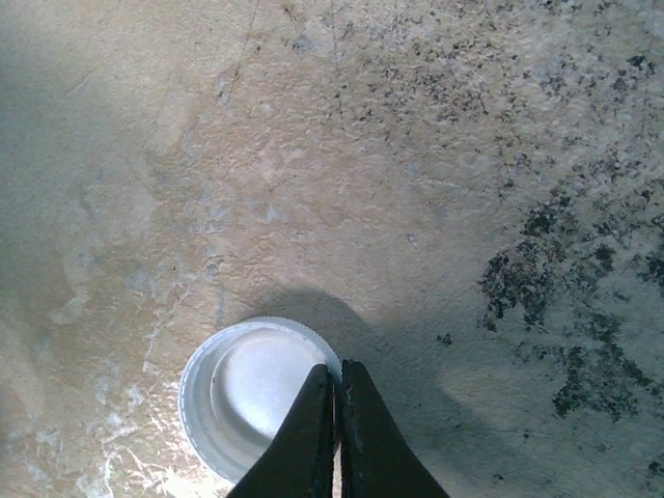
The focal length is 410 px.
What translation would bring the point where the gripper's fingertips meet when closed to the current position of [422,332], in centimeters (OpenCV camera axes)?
(2.0, -1.2, 0.2)

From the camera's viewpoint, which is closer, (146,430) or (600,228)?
(600,228)

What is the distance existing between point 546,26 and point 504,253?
0.173 ft

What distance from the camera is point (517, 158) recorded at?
0.306 feet

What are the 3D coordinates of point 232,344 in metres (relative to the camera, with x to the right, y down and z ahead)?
(-0.026, 0.026, 0.106)

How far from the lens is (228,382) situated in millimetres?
107

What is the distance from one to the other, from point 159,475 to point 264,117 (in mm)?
103

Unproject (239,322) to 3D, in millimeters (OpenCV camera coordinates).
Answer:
(-25, 20, 108)

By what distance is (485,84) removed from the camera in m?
0.095

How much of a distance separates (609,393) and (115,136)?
142 mm

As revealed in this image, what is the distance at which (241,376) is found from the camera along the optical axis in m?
0.107

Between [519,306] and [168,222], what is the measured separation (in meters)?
0.093

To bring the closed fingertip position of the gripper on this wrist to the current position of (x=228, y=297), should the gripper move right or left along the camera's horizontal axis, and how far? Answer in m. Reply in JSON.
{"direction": "left", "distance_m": 0.029}

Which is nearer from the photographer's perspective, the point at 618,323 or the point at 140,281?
the point at 618,323

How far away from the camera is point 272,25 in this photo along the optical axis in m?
0.106

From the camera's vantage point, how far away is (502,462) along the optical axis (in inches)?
3.72

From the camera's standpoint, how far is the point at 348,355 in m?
0.102

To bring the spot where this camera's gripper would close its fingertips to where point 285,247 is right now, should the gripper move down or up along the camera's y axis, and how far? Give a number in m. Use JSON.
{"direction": "up", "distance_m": 0.032}

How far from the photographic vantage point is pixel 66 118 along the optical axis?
11.9 cm

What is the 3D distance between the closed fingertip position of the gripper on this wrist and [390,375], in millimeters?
14

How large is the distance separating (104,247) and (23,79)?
59mm

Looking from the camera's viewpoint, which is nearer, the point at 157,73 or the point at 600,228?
the point at 600,228

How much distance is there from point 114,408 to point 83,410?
0.43 inches

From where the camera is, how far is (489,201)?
9.5 centimetres

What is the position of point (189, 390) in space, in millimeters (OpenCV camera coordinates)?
(-37, 37, 105)
